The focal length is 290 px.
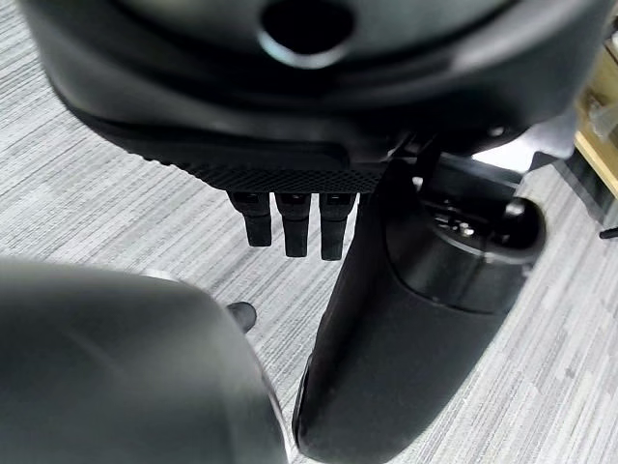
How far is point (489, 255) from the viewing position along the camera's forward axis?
0.053m

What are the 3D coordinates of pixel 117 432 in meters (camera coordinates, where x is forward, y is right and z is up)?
(0.116, -0.082, -0.075)

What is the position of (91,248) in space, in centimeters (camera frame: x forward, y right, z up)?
(52.2, -41.4, -0.9)

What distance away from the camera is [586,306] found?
964 mm

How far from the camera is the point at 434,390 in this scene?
0.237 ft

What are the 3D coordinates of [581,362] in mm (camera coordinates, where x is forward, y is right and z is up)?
(904, 798, -365)

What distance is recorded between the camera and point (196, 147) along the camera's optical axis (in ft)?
0.202

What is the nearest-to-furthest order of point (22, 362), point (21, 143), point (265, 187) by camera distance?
point (265, 187) → point (22, 362) → point (21, 143)

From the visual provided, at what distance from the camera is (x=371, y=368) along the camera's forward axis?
71mm

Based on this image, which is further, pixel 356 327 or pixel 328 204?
pixel 328 204

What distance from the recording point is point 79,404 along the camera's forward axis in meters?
0.119

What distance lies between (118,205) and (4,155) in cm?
19.6

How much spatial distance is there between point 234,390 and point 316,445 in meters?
0.082

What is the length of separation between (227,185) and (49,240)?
0.608 metres

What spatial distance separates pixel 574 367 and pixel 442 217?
116.6 centimetres

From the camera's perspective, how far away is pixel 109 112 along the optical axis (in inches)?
2.20

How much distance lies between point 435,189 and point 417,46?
25 millimetres

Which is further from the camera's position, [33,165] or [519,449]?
[519,449]

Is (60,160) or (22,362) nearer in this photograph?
(22,362)

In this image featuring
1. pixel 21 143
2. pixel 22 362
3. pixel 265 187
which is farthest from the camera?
pixel 21 143

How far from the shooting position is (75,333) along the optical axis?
12.2 centimetres

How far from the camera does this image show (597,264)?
40.51 inches
